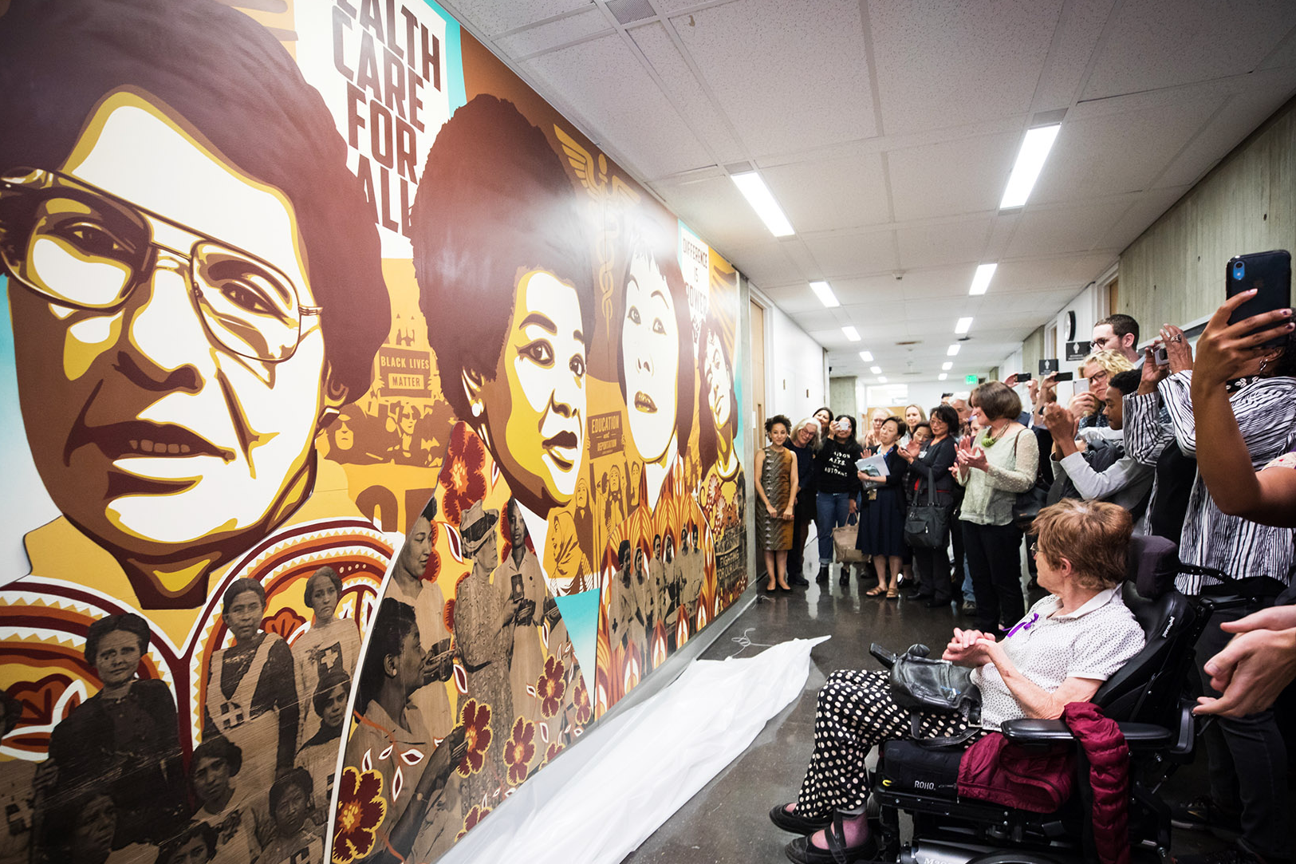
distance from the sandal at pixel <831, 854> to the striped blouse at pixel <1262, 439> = 1.33 metres
